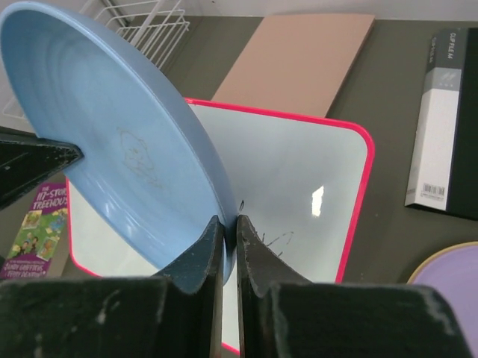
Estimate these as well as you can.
Where does the lilac plate at (x=449, y=271) sit laterally compared with the fingertips? Spell it out. right twenty-four centimetres
Is the light blue plate at (x=150, y=173) located on the left relative to the gripper in this image? yes
How far forward must the end effector still travel before its fingertips draw even with the light blue plate at (x=150, y=173)? Spell it out. six centimetres
How far forward of the tool tip is the lilac plate at (x=449, y=271), along the tool axis? Spell it out. five centimetres
